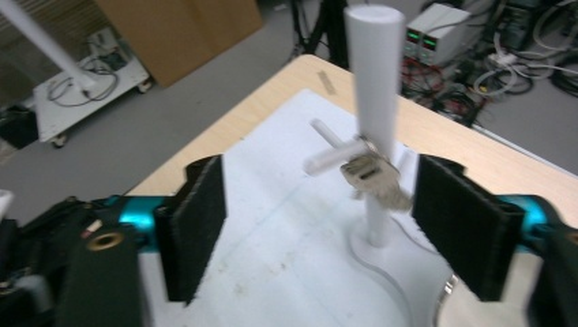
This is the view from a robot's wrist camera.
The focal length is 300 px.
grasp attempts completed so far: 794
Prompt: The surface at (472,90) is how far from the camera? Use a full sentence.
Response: The surface at (472,90) sits 1.2m from the camera.

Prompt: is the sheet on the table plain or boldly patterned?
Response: mostly plain, a few faint marks

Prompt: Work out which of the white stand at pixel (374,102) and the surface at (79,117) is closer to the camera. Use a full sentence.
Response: Looking at the white stand at pixel (374,102) and the surface at (79,117), the camera sits closer to the white stand at pixel (374,102).

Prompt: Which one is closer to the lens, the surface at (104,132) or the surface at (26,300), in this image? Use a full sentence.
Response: Measured from the camera, the closer of the surface at (104,132) and the surface at (26,300) is the surface at (26,300).

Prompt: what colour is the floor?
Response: grey

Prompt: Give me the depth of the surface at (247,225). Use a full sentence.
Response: Along the camera's viewing axis, the surface at (247,225) is 0.4m out.

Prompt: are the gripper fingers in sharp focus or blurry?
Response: blurry

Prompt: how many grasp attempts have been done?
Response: 794 attempts

